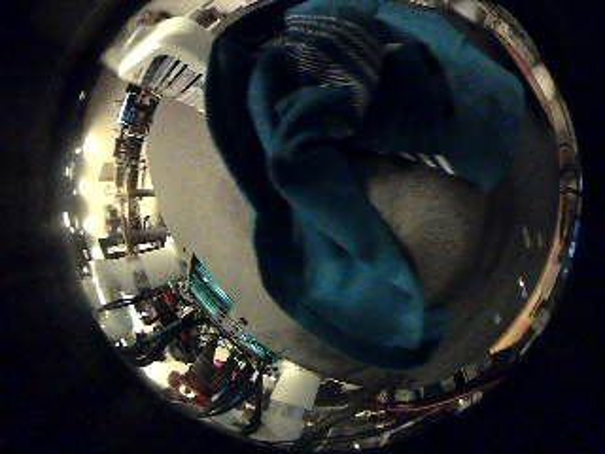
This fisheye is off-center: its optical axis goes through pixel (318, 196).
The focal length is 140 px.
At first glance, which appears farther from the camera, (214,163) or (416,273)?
(214,163)

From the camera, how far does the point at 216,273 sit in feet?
0.430

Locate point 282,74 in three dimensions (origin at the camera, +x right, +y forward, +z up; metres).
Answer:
(-0.023, 0.065, 0.066)

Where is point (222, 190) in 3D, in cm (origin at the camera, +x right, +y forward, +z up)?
(-10.5, 12.9, 0.1)

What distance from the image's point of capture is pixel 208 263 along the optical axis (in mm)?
134

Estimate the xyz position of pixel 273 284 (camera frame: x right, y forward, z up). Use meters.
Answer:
(-0.032, 0.078, -0.060)

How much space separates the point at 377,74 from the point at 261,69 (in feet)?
0.223

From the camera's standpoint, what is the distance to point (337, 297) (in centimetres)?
9.1

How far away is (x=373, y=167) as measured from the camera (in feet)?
0.328

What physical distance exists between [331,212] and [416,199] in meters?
0.071

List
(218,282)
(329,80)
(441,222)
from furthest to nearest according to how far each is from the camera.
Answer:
(218,282) > (441,222) > (329,80)

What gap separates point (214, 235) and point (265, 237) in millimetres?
105

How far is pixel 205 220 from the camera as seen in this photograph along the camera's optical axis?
0.444 feet

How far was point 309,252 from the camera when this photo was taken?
0.305 feet

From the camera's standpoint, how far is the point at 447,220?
0.087 m

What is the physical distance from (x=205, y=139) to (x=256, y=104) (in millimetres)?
132

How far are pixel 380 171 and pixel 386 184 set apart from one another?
0.010 m

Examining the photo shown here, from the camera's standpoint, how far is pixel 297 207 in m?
0.064

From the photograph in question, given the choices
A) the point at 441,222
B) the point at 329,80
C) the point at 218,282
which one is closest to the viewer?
the point at 329,80

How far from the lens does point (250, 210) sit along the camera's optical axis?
0.120 meters

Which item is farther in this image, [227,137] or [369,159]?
[369,159]

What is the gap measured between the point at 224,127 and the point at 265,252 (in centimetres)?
7.6

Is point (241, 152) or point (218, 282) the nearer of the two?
point (241, 152)
